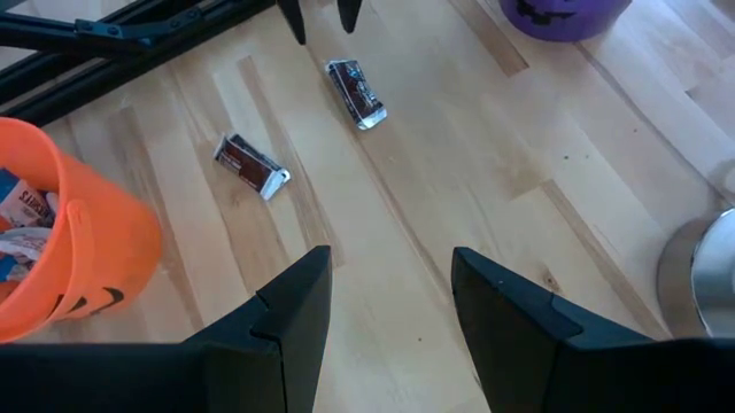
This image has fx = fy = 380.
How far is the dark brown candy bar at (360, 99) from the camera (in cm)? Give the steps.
Physical size ~ 6.9 cm
Endpoints: (337, 61), (375, 124)
Size in pixels = sqrt((375 - 337)**2 + (124 - 61)**2) = 74 px
Distance = focal length * physical size / size in pixels = 380 * 6.9 / 74 = 35.4 cm
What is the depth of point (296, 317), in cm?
6.8
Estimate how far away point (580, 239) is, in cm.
28.3
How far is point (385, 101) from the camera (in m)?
0.342
